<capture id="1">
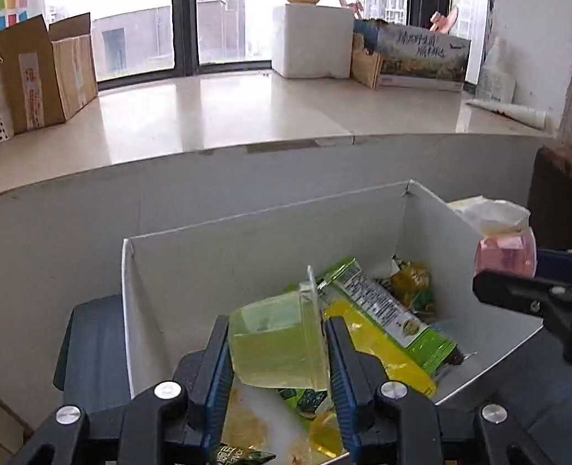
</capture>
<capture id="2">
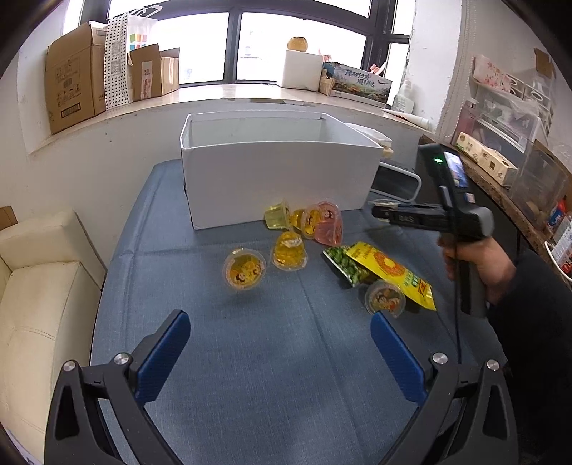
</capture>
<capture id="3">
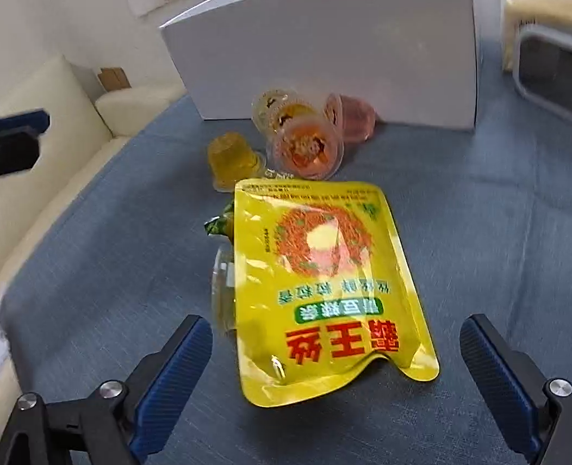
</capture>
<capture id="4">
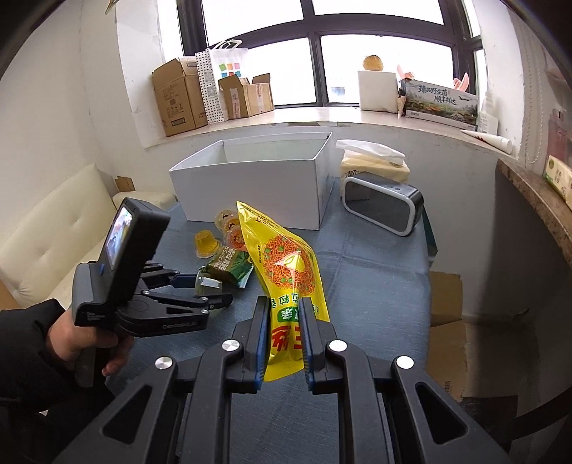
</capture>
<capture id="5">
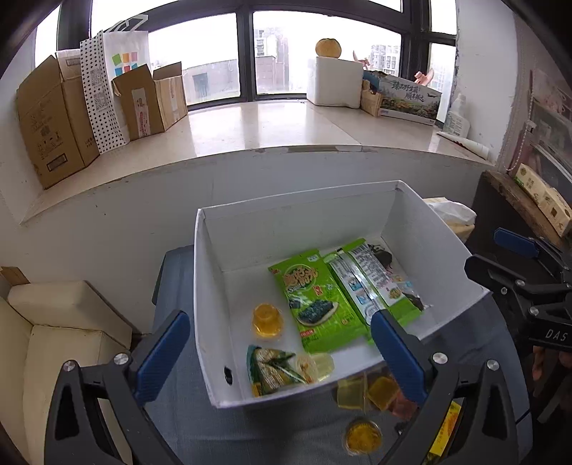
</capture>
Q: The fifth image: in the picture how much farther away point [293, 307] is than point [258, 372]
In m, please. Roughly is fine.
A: 0.06
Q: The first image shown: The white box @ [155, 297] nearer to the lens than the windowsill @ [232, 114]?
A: Yes.
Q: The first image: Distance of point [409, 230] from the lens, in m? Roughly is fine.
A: 0.36
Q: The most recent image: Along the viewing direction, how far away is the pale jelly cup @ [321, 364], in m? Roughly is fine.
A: 0.22
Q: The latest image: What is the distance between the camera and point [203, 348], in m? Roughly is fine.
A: 0.14
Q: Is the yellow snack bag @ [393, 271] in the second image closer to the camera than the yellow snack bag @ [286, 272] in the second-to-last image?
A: No.
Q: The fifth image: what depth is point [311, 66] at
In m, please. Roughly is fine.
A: 0.54
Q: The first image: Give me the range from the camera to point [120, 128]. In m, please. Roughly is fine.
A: 0.45
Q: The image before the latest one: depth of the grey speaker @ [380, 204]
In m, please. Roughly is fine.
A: 0.32
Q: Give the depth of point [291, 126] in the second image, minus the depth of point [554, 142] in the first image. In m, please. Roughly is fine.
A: -0.14
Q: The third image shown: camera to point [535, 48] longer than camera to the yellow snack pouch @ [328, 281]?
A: Yes.
